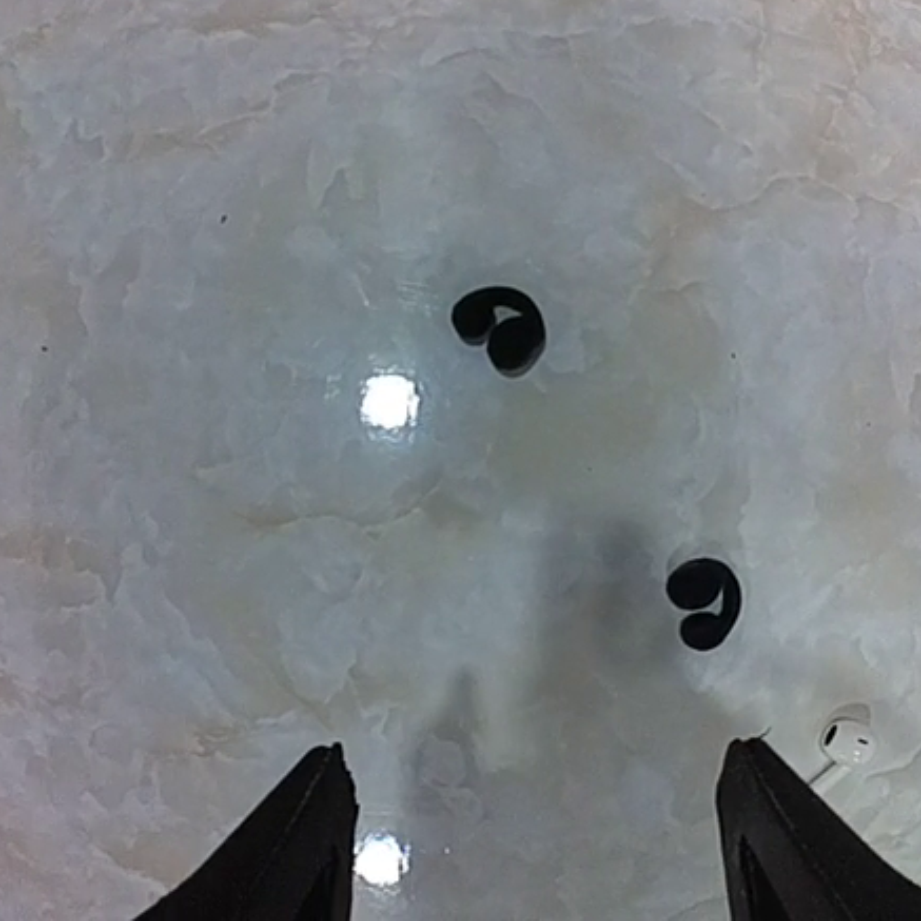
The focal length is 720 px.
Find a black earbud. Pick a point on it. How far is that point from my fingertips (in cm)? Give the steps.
Where the fingertips would meet: at (536, 782), depth ≈ 9.3 cm
Black earbud: at (517, 336), depth ≈ 20.9 cm
Forward = object depth - fingertip depth = 20.9 - 9.3 = 11.6 cm
Right of the fingertips ≈ -0.4 cm
Down from the fingertips ≈ -7.5 cm
Straight-line distance = √(forward² + right² + down²) = √(11.6² + (-0.4)² + (-7.5)²) = 13.8 cm
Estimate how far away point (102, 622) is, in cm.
19.6
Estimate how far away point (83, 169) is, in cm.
21.1
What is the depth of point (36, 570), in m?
0.196
